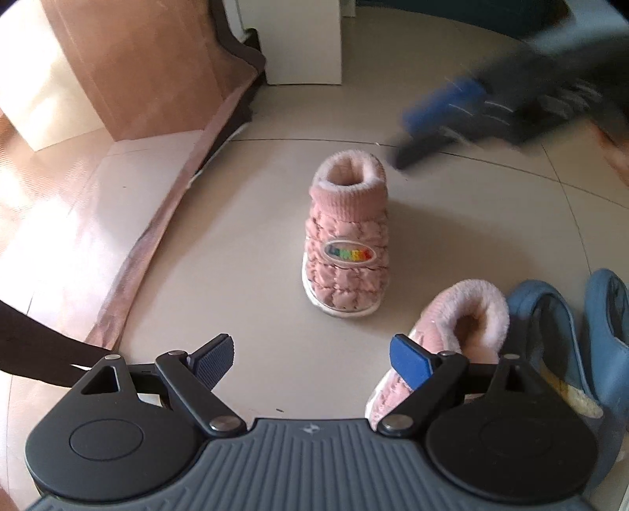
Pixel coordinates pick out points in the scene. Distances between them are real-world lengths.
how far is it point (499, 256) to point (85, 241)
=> Just about 557 millimetres.
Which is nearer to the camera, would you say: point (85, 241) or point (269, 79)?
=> That would be point (85, 241).
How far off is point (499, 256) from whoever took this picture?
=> Somewhere near 277 millimetres.
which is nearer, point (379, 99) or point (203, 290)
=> The nearer one is point (203, 290).
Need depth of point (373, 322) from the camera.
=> It's roughly 258 millimetres from the lens.
